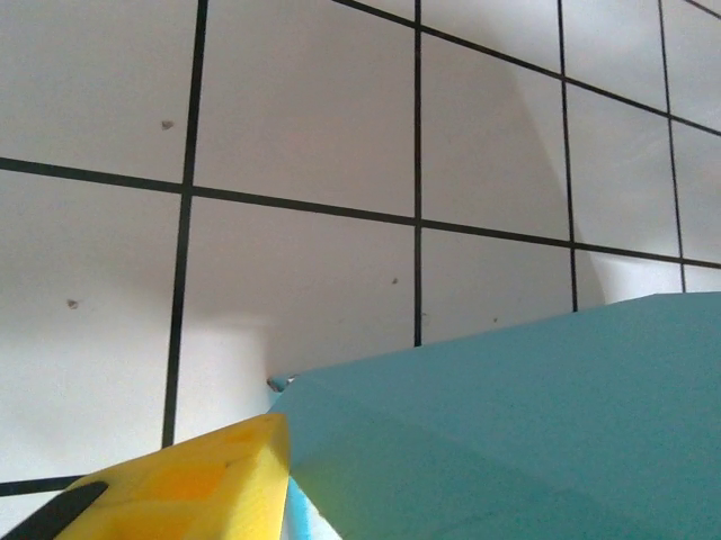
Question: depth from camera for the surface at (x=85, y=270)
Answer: 14.8 cm

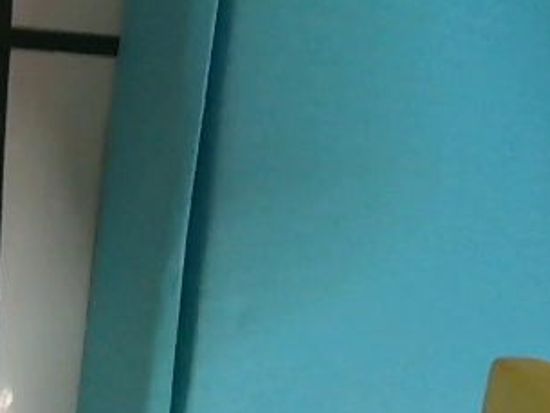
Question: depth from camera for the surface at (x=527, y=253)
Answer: 18.9 cm

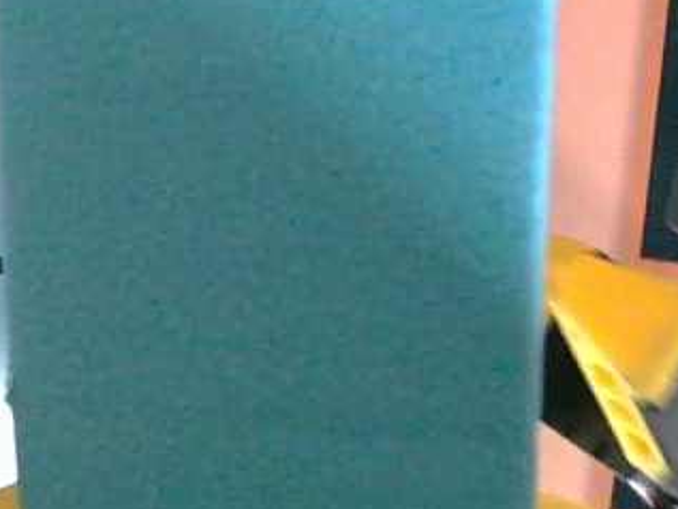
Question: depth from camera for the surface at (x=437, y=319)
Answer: 5.1 cm

